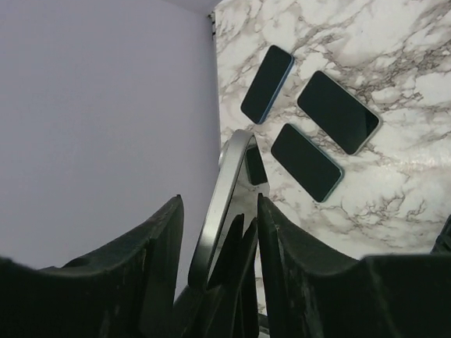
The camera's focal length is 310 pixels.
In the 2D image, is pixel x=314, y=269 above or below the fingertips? In the 2D image, pixel x=314, y=269 is below the fingertips.
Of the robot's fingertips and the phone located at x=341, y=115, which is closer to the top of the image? The phone located at x=341, y=115 is closer to the top edge than the robot's fingertips.
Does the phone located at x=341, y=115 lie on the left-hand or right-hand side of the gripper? Looks like right.
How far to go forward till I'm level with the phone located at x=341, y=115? The phone located at x=341, y=115: 0.279 m.
